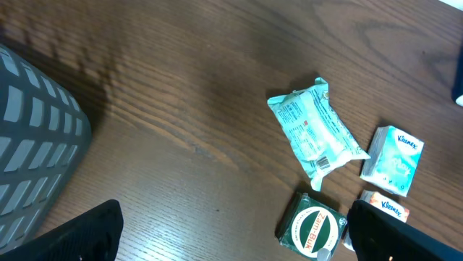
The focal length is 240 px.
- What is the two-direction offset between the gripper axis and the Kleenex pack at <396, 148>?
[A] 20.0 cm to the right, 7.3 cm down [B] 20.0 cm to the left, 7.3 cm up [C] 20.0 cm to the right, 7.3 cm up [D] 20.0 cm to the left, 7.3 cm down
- A
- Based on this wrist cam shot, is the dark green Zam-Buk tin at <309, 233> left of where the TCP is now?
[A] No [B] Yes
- A
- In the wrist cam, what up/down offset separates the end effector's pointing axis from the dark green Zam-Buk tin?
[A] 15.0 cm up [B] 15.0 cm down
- B
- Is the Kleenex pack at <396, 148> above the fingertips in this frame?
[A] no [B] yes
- B
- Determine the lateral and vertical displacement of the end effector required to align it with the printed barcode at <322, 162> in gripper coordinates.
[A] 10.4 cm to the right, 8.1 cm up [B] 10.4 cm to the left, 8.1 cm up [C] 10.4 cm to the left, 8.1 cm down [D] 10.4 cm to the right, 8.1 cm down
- D
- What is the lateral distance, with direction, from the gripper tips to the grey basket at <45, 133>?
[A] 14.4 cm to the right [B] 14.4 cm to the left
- B
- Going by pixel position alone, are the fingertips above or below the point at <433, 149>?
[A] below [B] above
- A
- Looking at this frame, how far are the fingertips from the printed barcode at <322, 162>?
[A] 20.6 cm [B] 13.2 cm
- A
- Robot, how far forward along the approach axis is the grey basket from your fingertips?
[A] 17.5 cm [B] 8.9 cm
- B
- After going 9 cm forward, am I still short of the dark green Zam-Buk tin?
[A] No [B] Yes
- B
